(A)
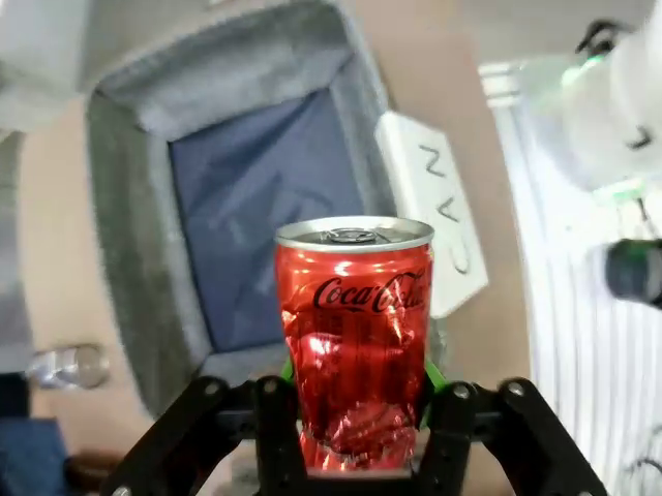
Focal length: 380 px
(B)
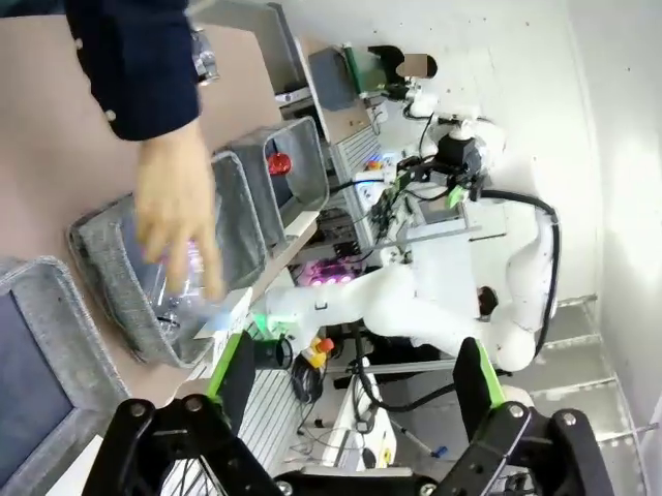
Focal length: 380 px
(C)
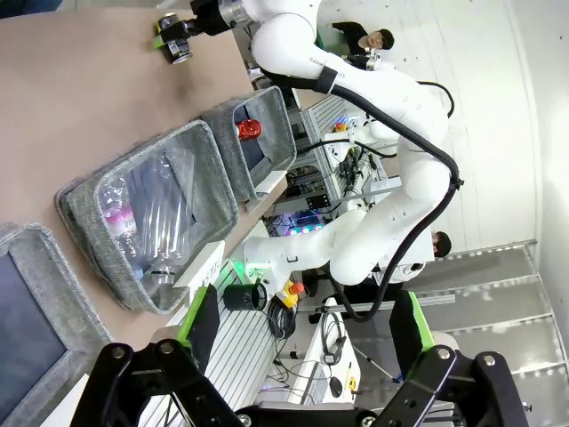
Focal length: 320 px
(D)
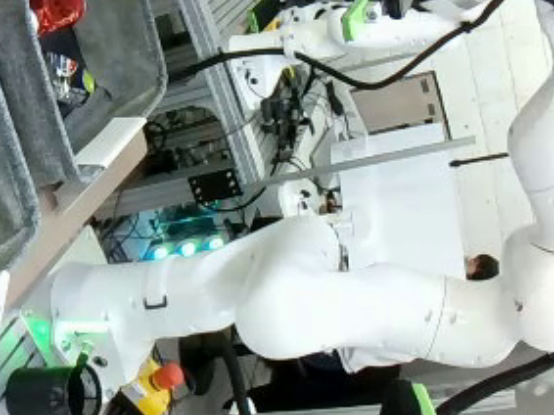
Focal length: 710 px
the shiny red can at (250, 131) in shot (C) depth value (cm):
80.8
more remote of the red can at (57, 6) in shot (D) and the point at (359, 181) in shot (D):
point at (359, 181) in shot (D)
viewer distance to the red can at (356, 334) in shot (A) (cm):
10.3
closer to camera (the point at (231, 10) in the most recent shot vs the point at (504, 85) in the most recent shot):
point at (231, 10) in the most recent shot
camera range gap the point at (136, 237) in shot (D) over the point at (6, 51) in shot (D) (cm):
161.9
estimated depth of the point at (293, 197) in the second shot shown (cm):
96.1
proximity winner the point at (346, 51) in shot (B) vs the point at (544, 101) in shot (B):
point at (346, 51) in shot (B)
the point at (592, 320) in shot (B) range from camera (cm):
304.0
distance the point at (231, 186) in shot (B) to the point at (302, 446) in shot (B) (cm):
81.9
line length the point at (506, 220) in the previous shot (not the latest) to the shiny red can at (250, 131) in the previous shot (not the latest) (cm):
334.2
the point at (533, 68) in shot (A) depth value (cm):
39.2
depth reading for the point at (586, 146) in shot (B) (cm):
259.2
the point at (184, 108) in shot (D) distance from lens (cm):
214.2
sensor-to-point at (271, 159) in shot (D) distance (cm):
222.3
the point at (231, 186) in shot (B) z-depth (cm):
60.6
